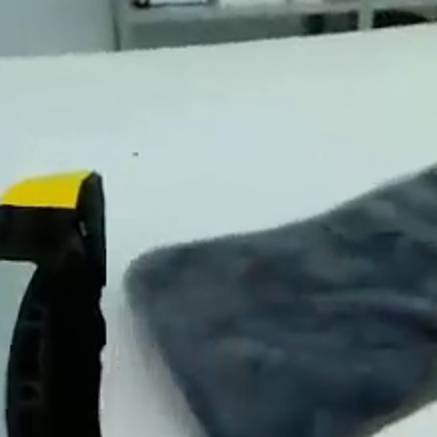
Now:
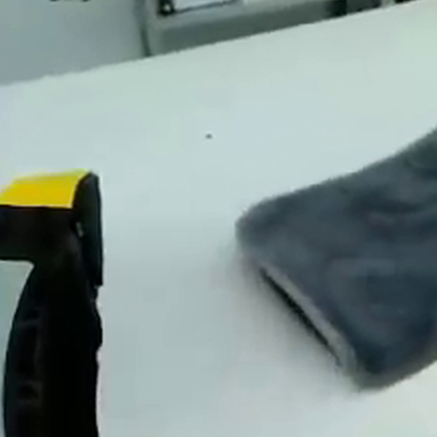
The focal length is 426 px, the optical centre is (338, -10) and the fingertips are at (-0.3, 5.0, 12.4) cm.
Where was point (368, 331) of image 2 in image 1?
[232, 428]
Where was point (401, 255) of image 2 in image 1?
[296, 344]
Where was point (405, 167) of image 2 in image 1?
[325, 233]
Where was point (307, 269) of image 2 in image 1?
[182, 343]
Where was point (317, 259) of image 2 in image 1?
[197, 332]
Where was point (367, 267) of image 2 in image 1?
[254, 351]
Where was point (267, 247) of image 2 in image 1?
[151, 305]
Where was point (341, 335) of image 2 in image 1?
[202, 427]
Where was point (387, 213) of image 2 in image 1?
[292, 289]
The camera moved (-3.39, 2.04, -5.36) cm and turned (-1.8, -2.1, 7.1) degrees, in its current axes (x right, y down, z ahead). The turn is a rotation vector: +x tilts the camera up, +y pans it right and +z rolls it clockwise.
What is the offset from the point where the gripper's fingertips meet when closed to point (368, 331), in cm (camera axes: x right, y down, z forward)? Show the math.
Same point in image 1: (232, 428)
Lens distortion: too large to triangulate
Depth by eye ~ 16.6 cm
Right of the camera ~ 1.6 cm
Down from the camera ~ 17.6 cm
From the fingertips = (right, down, depth) - fingertips = (1.6, 17.6, 16.6) - (-0.3, 5.0, 12.4) = (1.9, 12.6, 4.2) cm
Would closing now pinch that exact spot? no
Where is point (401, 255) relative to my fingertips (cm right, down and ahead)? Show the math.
Same point in image 1: (296, 344)
Lens distortion: too large to triangulate
Depth by eye ~ 22.9 cm
Right of the camera ~ 4.0 cm
Down from the camera ~ 16.8 cm
From the fingertips = (right, down, depth) - fingertips = (4.0, 16.8, 22.9) - (-0.3, 5.0, 12.4) = (4.3, 11.8, 10.5) cm
Would closing now pinch that exact spot? no
